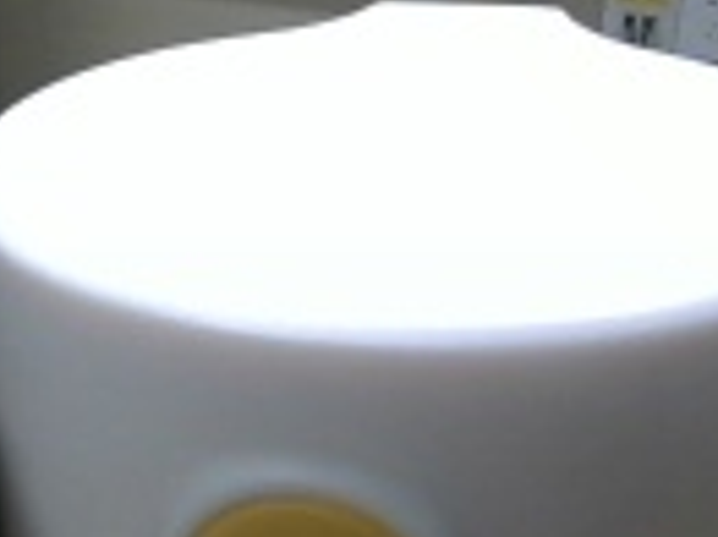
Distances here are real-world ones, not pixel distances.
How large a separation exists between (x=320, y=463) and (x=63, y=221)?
2.1cm

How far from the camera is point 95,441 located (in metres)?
0.07

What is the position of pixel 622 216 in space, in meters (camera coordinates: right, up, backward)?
(0.015, 0.003, -0.071)

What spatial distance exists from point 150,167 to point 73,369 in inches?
0.62

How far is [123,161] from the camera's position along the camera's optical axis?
0.08 m

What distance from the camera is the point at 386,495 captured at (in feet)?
0.21

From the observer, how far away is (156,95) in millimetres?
88

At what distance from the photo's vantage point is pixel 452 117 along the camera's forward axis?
82mm

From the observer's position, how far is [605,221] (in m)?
0.07

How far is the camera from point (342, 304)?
0.06 meters

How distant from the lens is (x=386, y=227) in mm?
69

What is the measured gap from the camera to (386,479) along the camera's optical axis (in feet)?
0.20

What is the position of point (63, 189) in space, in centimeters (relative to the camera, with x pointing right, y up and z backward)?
(-1.9, 0.5, -7.4)

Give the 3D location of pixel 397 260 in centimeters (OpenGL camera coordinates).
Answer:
(0.2, 0.1, -6.6)
